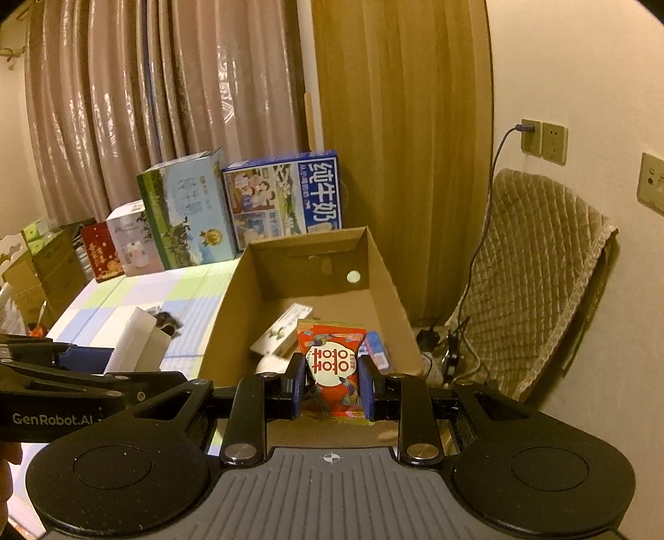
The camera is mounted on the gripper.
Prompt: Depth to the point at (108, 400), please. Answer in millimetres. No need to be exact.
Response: 94 mm

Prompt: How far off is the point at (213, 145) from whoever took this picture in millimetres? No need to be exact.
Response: 1438 mm

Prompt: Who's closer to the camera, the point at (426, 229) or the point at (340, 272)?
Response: The point at (340, 272)

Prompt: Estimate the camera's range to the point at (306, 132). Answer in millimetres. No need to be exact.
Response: 1455 mm

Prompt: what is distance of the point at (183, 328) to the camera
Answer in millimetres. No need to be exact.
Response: 550 mm

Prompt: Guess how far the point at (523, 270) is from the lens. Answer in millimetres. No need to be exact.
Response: 648 mm

